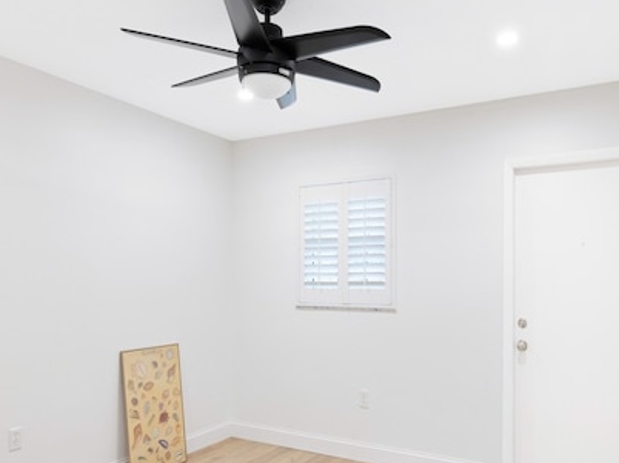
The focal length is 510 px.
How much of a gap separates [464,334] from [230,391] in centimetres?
210

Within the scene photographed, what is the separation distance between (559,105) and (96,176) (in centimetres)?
297

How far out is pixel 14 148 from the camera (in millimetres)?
3061

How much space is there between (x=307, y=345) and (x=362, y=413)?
69 centimetres

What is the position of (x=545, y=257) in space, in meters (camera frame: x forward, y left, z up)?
(3.10, -1.49, -0.17)

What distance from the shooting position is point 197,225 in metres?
4.19

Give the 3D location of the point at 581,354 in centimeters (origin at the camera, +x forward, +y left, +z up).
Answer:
(293, -167, -75)

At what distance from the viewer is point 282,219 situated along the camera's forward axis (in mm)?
4259

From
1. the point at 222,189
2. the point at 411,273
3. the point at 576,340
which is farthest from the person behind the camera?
the point at 222,189

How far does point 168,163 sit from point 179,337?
1314 millimetres

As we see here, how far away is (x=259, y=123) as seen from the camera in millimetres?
4042

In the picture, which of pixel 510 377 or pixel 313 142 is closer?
pixel 510 377

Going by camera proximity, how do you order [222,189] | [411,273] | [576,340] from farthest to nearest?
[222,189]
[411,273]
[576,340]

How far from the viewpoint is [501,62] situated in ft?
9.18

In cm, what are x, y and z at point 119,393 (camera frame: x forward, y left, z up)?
(347, 128, -110)

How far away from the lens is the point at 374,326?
368 centimetres

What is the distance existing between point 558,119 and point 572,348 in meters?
1.42

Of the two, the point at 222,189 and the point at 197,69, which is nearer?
the point at 197,69

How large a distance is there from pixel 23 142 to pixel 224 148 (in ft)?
5.50

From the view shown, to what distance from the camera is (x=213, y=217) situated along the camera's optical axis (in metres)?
4.34

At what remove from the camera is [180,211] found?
159 inches

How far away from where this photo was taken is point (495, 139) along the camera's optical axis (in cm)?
334

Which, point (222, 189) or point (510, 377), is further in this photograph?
point (222, 189)
